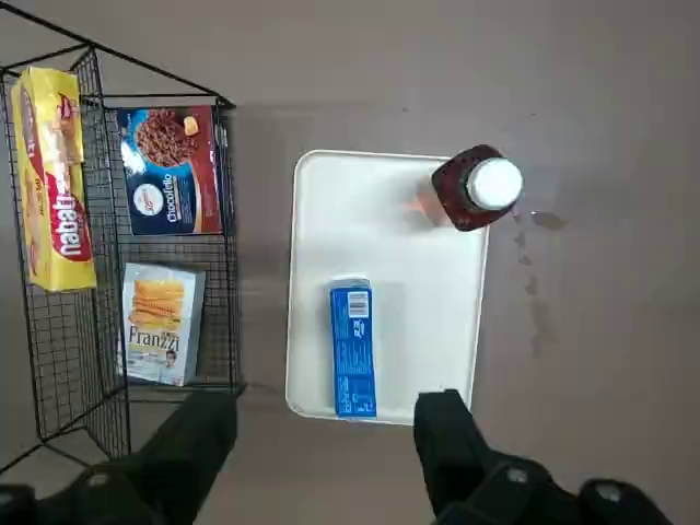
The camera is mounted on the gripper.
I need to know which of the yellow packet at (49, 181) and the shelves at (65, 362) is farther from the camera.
The shelves lies farther out.
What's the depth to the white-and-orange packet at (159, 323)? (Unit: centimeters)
56.0 cm, roughly.
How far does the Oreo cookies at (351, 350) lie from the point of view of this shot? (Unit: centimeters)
The camera is 54.7 cm from the Oreo cookies at (351, 350).
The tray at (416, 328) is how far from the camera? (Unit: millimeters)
I'd say 596 mm.
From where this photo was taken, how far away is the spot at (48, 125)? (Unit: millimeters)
About 367 mm from the camera.
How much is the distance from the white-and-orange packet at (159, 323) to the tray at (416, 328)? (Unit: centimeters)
I'd say 34.9 cm.
